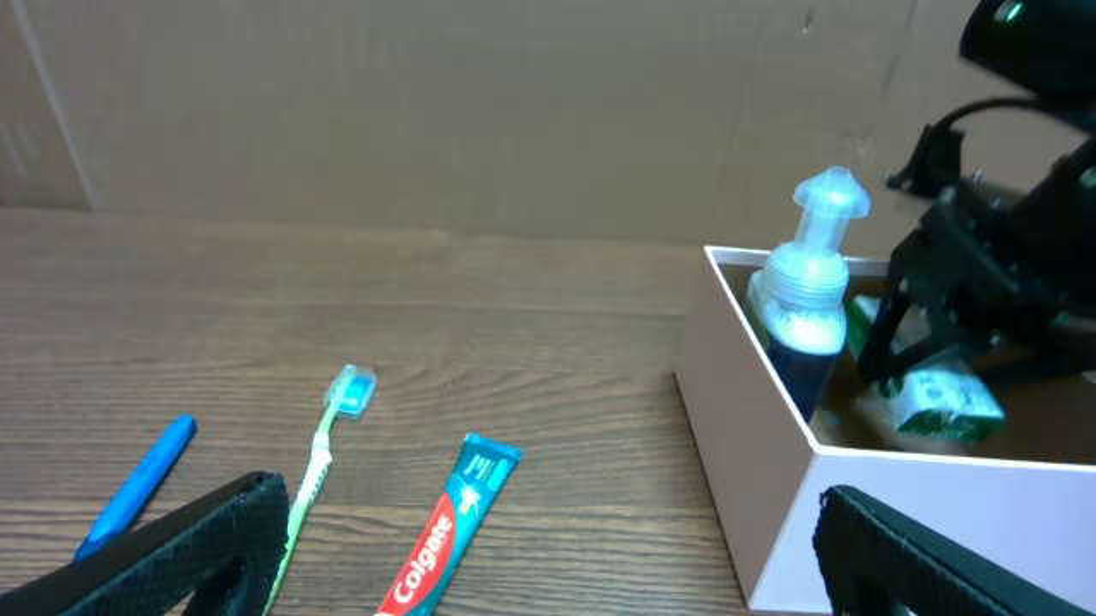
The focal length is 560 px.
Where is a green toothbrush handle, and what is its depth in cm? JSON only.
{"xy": [321, 454], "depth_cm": 31.0}
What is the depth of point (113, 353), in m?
0.383
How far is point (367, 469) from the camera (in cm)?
31.3
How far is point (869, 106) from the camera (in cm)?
55.9
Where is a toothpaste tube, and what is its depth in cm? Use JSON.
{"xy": [488, 459], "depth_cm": 31.5}
